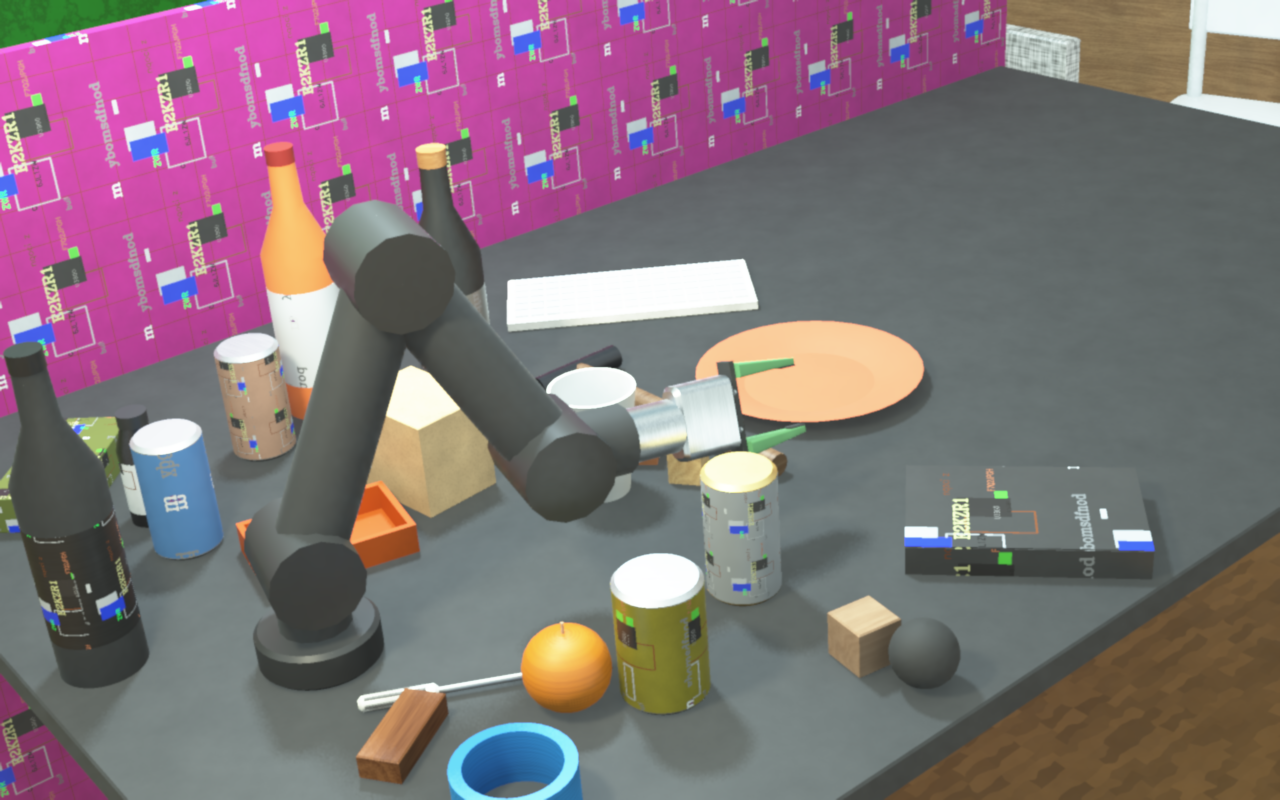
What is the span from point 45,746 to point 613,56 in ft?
3.814

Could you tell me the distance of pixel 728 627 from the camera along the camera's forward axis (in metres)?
1.442

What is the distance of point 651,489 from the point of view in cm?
166.1

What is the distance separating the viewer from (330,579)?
53.93 inches

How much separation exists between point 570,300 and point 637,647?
0.805 m

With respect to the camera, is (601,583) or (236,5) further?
(236,5)

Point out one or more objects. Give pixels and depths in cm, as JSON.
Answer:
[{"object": "bottle", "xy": [71, 536], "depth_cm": 136.3}, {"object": "can", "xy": [661, 633], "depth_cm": 130.0}]

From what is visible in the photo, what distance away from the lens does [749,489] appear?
1.413m

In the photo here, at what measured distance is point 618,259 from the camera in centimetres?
219.9

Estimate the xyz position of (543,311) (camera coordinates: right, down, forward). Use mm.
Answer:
(-116, -106, 2024)

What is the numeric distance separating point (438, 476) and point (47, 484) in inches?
15.78

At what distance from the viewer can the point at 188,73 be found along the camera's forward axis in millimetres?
1923

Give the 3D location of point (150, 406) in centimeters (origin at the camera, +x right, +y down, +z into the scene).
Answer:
(-55.5, 0.7, 190.7)

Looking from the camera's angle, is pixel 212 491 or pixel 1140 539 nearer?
pixel 1140 539

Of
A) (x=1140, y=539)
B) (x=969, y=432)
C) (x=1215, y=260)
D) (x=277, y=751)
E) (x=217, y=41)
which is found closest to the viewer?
(x=277, y=751)

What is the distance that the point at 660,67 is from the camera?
2.370 metres

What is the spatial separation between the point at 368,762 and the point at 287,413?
1.882ft

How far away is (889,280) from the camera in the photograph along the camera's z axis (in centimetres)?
207.7
